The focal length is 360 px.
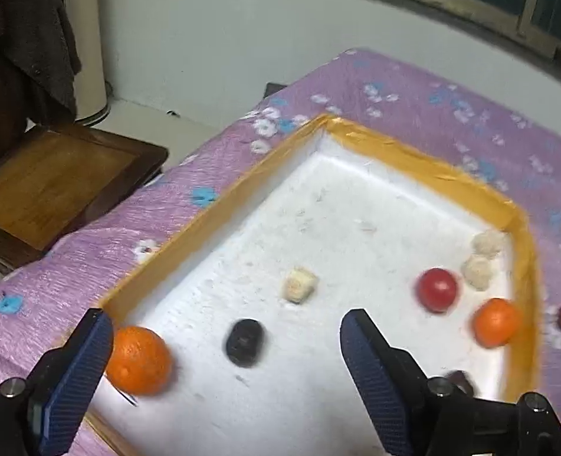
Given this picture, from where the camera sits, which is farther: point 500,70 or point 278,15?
point 278,15

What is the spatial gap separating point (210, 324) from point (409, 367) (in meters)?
0.137

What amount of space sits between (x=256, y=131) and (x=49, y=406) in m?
0.303

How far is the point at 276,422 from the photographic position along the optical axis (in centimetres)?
16.6

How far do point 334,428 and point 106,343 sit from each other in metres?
0.128

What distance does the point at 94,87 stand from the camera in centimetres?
158.3

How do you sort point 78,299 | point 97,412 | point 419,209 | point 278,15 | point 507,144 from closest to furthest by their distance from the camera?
point 97,412
point 78,299
point 419,209
point 507,144
point 278,15

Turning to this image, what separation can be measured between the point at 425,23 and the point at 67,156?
1195mm

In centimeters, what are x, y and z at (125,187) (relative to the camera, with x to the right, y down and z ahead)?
(-30.3, -8.0, 66.9)

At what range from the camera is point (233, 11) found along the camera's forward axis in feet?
4.261

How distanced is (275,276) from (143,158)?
2.017ft

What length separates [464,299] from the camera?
24.6cm

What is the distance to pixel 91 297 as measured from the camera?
0.591 ft

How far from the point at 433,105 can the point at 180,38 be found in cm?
136.8

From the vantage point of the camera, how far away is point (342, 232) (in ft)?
0.899

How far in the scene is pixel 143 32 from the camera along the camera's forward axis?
150.7 centimetres

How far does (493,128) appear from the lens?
1.654 feet

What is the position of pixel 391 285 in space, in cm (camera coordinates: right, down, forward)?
(7.9, 4.0, 24.5)

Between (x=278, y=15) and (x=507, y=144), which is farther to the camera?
(x=278, y=15)

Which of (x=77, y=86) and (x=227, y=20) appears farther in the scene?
(x=77, y=86)

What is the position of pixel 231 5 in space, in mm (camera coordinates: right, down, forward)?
(-172, -911, 1282)

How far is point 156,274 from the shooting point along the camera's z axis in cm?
18.5

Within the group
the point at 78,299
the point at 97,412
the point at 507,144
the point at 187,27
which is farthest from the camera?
the point at 187,27
